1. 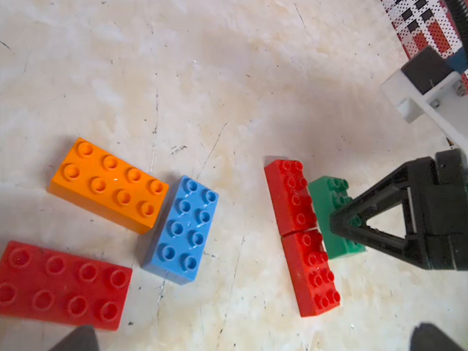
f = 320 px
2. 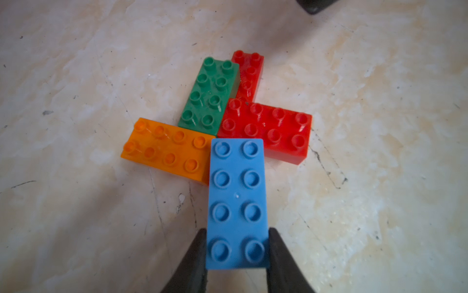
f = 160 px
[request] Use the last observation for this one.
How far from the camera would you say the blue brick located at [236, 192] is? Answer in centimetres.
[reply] 8.6 cm
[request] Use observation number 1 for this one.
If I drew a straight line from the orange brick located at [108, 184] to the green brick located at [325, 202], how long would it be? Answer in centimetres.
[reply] 17.7 cm
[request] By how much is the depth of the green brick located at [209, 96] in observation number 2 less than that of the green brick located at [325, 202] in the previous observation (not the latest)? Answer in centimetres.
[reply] 15.9 cm
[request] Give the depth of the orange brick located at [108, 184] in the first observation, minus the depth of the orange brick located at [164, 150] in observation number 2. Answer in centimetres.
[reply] 8.4 cm
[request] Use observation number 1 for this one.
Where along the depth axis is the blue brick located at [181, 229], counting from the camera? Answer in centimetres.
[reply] 21.2 cm
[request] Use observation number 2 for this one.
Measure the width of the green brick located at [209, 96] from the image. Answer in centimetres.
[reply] 2.9 cm
